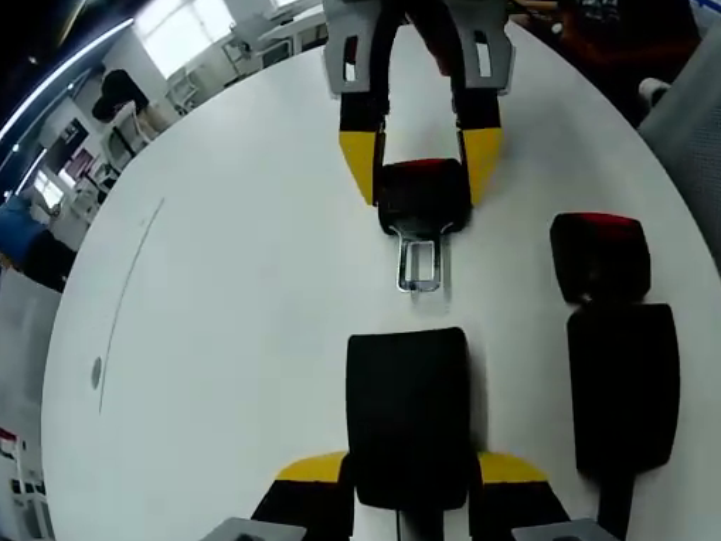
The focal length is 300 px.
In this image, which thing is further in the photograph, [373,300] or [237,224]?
[237,224]

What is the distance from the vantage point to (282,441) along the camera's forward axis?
14.2cm

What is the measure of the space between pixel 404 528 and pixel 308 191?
0.231 meters

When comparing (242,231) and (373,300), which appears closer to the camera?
(373,300)

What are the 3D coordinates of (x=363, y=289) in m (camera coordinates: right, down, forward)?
(0.002, 0.011, 0.171)

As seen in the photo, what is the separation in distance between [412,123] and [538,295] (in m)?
0.183

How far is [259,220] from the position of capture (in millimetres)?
238

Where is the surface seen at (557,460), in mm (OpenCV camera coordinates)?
(87, 85, 92)

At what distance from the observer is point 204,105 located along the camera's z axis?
0.610m

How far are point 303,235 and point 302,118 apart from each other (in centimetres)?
18.9

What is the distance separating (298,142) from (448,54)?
0.192 m

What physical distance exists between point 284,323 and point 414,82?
0.283 meters

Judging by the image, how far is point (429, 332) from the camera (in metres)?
0.110

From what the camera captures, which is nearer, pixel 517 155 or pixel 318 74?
pixel 517 155

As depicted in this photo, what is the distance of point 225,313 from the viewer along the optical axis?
7.94 inches

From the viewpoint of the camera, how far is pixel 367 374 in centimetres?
11.0

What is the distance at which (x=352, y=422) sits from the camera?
10.4 centimetres

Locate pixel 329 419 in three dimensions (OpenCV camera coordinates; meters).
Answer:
(-0.018, 0.076, 0.140)

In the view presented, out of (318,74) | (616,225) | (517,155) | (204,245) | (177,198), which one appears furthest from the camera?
(318,74)

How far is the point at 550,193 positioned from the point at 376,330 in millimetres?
141

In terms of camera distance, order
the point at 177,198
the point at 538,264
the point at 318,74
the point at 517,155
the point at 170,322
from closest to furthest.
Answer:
the point at 538,264
the point at 517,155
the point at 170,322
the point at 177,198
the point at 318,74

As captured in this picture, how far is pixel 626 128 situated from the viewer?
0.170 m

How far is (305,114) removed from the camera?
31.9cm
